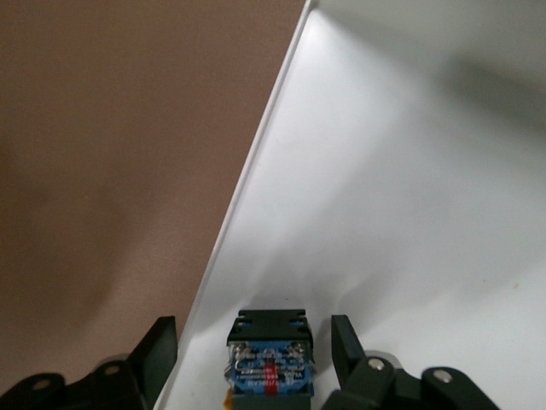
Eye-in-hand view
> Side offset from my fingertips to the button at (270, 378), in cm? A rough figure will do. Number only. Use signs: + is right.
1
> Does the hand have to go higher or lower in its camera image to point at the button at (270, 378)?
down
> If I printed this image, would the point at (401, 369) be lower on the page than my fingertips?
yes
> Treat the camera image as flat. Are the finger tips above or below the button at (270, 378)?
above
